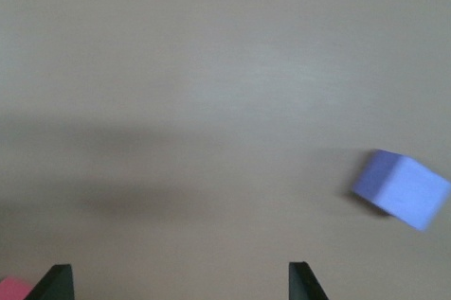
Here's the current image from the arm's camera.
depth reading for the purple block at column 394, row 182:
36.4 cm
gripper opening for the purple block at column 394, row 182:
5.8 cm
